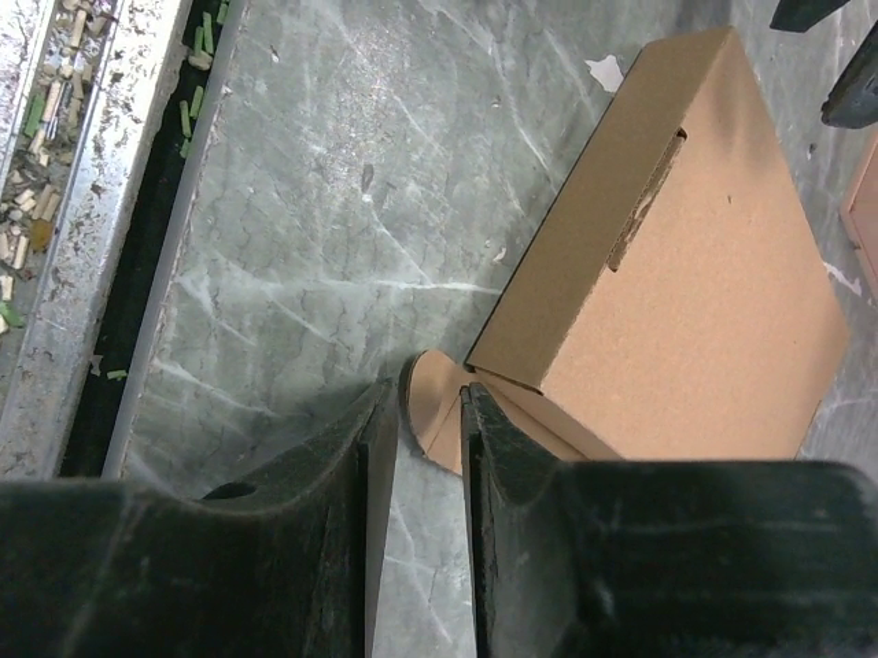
From the jaws, how far left or right is the box seen at (666, 325) in centimeters?
7.1 cm to the right

If the hand keeps moving straight where it points, how far until the fingertips are level with the box seen at (666, 325) in centimeters?
Around 2.6 cm

